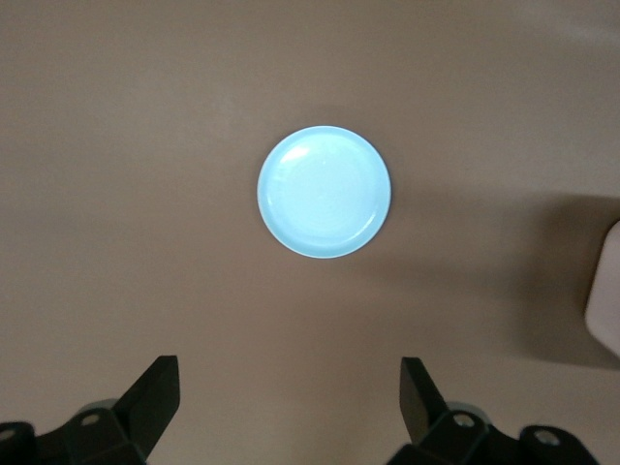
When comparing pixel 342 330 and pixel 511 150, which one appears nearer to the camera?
pixel 511 150

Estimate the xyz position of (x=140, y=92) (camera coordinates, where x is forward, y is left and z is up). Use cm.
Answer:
(53.4, 24.7, 20.7)

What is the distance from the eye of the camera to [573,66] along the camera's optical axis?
497 millimetres

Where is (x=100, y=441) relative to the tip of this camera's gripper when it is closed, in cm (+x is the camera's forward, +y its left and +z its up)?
(-7.0, 4.4, 1.0)

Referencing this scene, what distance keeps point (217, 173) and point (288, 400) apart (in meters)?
0.379

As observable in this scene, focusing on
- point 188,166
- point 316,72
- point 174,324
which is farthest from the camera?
point 174,324

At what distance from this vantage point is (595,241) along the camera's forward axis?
53.8 centimetres

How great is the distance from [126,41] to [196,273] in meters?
0.346

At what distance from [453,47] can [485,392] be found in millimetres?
517

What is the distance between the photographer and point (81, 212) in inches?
22.51

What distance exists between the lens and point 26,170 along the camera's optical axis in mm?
564

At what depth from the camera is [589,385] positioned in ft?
1.900

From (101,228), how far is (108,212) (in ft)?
0.091

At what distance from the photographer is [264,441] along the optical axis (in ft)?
2.064

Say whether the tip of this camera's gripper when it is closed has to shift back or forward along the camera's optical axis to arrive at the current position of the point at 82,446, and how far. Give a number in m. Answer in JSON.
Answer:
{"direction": "back", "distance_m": 0.071}

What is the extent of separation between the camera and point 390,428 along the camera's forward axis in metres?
0.612

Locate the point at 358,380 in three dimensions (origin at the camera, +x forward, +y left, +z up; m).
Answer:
(0.599, -0.073, -0.229)

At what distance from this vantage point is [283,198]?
1.785ft

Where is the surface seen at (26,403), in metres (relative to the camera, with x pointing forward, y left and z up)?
(0.640, 0.492, -0.287)

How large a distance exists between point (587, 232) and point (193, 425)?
688 mm

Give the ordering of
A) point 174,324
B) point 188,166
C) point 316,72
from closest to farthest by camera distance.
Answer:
point 316,72 → point 188,166 → point 174,324

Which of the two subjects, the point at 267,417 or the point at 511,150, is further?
the point at 267,417

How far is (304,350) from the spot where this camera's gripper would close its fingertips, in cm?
44.6

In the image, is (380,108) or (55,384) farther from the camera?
(55,384)

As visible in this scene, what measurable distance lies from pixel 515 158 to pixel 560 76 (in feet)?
0.390

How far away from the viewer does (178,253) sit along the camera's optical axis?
1.888ft

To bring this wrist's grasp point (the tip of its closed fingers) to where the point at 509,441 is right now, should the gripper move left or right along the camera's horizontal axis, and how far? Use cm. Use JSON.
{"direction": "right", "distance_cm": 6.5}
